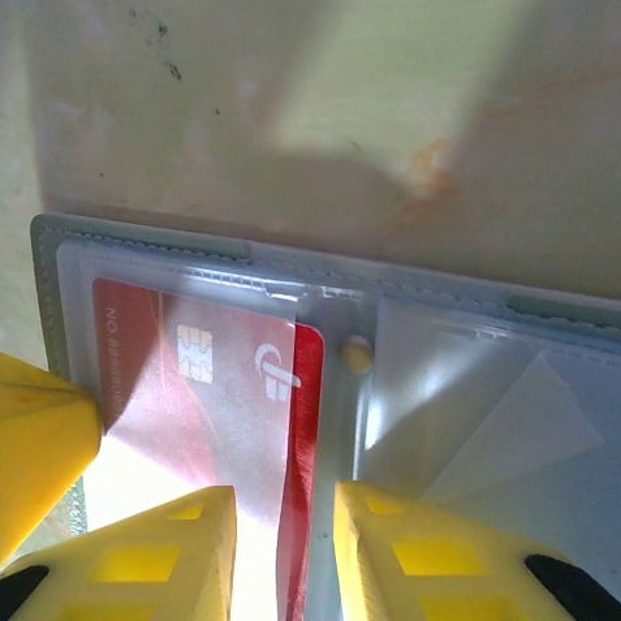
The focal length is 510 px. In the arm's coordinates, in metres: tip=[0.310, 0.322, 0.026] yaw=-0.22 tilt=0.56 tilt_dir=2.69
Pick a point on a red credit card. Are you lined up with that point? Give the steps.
Red credit card: at (195, 388)
Where the gripper would land: (300, 491)
Error right in the image ≈ -0.023 m
Error up in the image ≈ 0.017 m
Image right, in the arm's axes = (cos(yaw), sin(yaw)) = (cos(-0.22), sin(-0.22)) = (0.976, -0.218)
Image up, in the arm's axes = (-sin(yaw), cos(yaw)) = (0.218, 0.976)
Move = error right · image right + error up · image up = -0.023 · (0.976, -0.218) + 0.017 · (0.218, 0.976) = (-0.019, 0.022) m
Target = tip + move = (0.310, 0.322) + (-0.019, 0.022) = (0.291, 0.344) m
Length of the move = √((-0.019)² + 0.022²) = 0.029 m
Lined up (within 0.02 m)? 0.029 ≥ 0.02, so no
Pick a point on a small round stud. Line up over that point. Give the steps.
Small round stud: at (350, 349)
Where the gripper would land: (300, 491)
Error right in the image ≈ 0.010 m
Error up in the image ≈ 0.031 m
Image right, in the arm's axes = (cos(yaw), sin(yaw)) = (cos(-0.22), sin(-0.22)) = (0.976, -0.218)
Image up, in the arm's axes = (-sin(yaw), cos(yaw)) = (0.218, 0.976)
Move = error right · image right + error up · image up = 0.010 · (0.976, -0.218) + 0.031 · (0.218, 0.976) = (0.017, 0.028) m
Target = tip + move = (0.310, 0.322) + (0.017, 0.028) = (0.327, 0.350) m
Length of the move = √(0.017² + 0.028²) = 0.033 m
Lined up before the move (within 0.02 m)? 0.033 ≥ 0.02, so no
